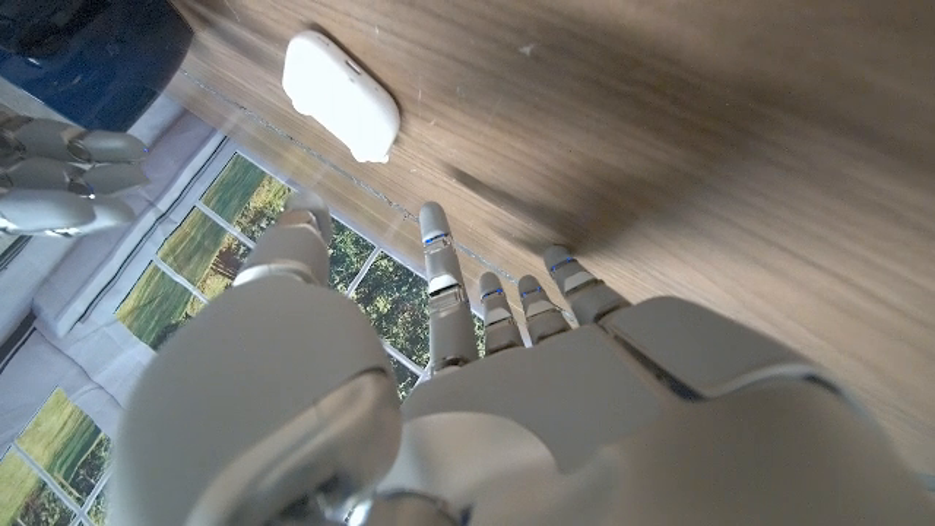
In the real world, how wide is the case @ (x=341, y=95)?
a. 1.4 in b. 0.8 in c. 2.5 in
a
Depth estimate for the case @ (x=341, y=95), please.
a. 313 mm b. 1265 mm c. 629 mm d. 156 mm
d
